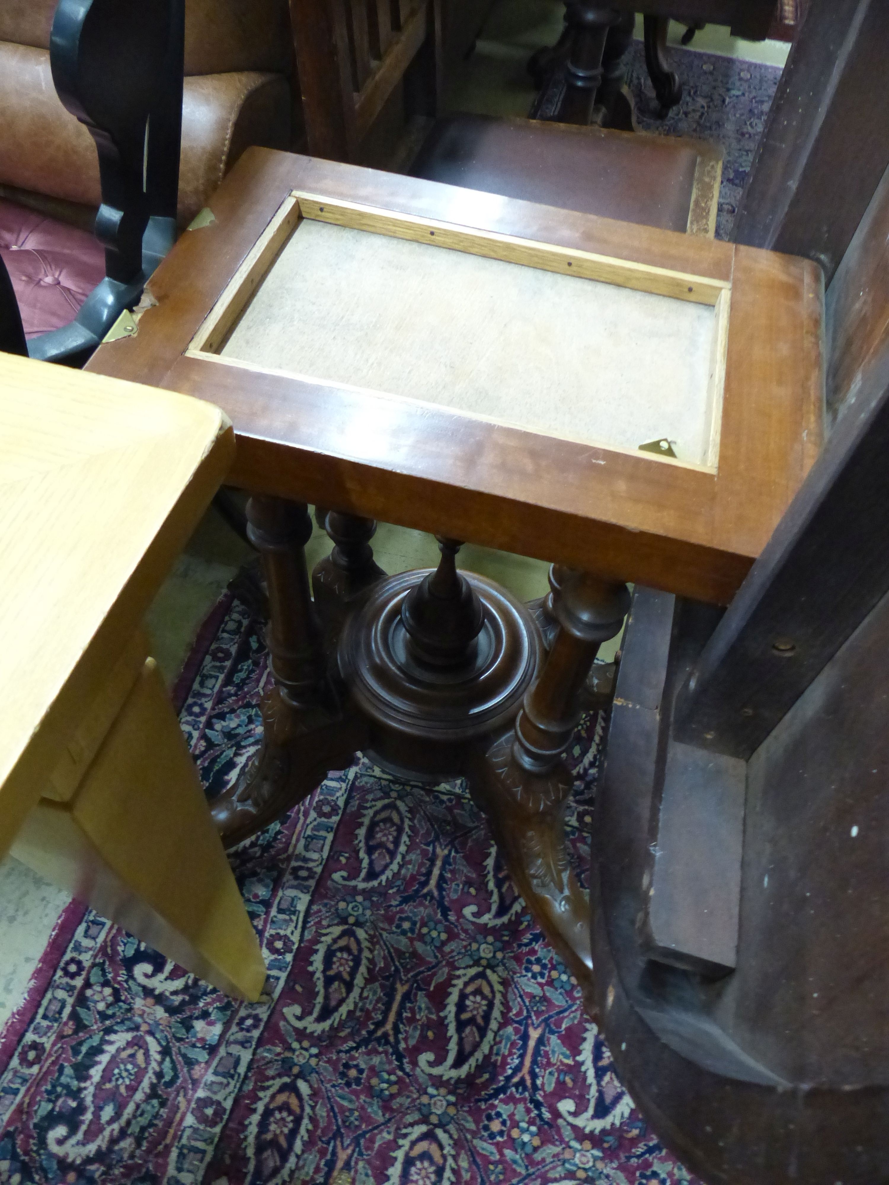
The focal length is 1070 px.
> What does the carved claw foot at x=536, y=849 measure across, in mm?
Approx. 57 mm
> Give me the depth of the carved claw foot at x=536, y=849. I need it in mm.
Approx. 957 mm
